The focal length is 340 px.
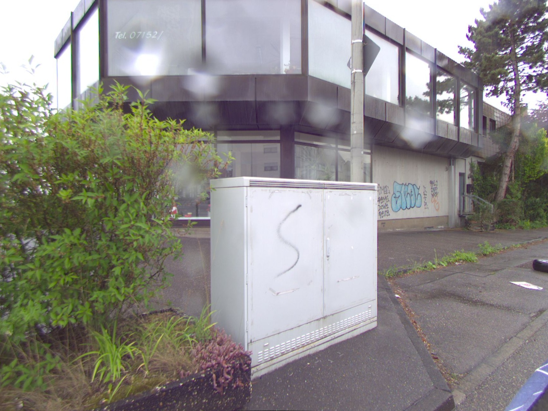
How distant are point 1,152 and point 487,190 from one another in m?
23.6

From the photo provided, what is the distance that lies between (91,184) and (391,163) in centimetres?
1353

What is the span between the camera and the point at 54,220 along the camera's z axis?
198cm

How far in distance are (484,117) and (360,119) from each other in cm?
1662

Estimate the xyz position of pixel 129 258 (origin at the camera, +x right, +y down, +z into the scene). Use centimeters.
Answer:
(-284, 100, 670)

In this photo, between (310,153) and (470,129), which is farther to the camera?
(470,129)

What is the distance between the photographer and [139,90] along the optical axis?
5.68ft

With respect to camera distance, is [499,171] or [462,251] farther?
[499,171]

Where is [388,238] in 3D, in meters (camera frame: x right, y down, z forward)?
(3.74, 1.03, 11.08)

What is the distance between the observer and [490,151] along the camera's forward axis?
20894 mm

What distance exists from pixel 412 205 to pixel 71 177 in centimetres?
1527

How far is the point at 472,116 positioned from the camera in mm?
17565

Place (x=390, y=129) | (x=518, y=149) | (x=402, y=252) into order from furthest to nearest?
(x=518, y=149) → (x=390, y=129) → (x=402, y=252)

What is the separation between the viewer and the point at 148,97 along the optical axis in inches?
70.4

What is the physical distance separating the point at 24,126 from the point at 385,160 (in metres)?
13.4

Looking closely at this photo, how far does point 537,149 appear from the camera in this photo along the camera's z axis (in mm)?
19266

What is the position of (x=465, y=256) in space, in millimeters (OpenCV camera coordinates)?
(4832, 1223, 8592)

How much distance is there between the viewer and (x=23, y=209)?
1.84m

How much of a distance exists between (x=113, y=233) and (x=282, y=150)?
530cm

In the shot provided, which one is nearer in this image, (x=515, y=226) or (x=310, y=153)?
(x=310, y=153)

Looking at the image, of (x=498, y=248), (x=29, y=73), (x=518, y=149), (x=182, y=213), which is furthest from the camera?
(x=518, y=149)

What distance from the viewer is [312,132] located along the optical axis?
36.3 feet

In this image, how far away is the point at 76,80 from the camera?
77.8 inches
